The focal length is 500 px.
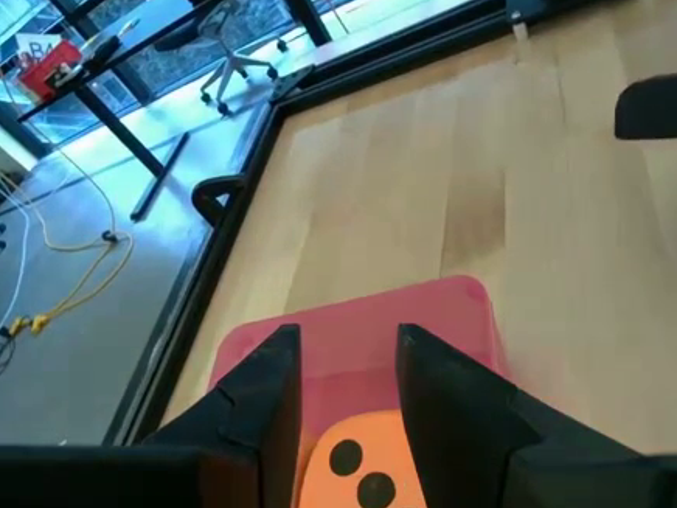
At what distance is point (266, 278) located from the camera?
0.508 m

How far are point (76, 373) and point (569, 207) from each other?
232.9 cm

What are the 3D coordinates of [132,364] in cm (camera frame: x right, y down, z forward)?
(-85.9, 46.0, 202.6)

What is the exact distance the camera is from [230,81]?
3.409 metres

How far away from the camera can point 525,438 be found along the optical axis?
62mm

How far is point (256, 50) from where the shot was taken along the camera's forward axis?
3339mm

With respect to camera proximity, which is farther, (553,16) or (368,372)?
(553,16)

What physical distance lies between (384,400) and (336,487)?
0.411 feet

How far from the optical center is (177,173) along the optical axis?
3.006 meters

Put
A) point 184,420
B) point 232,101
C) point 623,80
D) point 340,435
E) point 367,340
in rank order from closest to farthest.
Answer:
point 184,420, point 340,435, point 367,340, point 623,80, point 232,101

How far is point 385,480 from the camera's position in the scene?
231mm

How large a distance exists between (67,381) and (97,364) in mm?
185

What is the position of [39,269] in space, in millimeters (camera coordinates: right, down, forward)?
(-1968, 102, 3141)

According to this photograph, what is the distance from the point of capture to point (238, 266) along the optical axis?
21.51 inches

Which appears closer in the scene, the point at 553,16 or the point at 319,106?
the point at 553,16

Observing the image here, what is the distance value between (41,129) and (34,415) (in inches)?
121.26

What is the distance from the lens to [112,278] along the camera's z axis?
258.5 cm

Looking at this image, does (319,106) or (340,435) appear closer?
(340,435)

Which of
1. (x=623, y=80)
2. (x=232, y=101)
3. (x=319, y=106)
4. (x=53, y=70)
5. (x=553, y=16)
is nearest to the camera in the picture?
(x=623, y=80)

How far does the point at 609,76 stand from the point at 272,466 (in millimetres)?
501

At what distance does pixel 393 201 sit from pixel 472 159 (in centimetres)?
8.2

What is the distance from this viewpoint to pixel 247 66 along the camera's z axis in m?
3.240

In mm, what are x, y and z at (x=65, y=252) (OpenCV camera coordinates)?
(-1756, -11, 3092)
